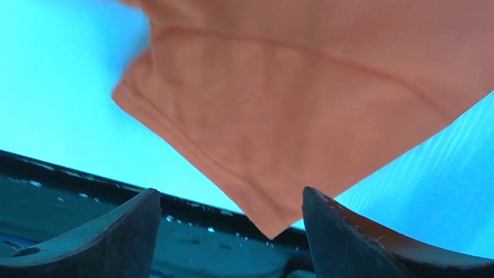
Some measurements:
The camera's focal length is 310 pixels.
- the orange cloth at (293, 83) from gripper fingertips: 3.2 in
